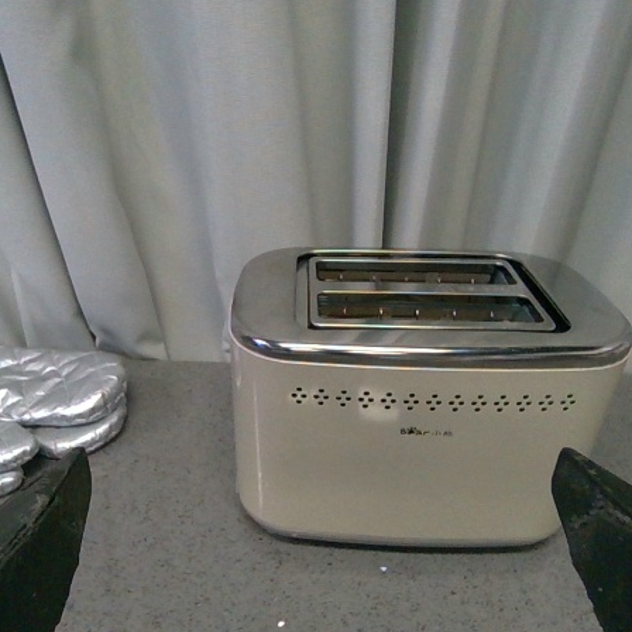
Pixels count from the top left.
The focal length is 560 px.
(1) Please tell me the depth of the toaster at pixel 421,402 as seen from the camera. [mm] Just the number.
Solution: 334
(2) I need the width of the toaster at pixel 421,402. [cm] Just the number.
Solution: 23.1
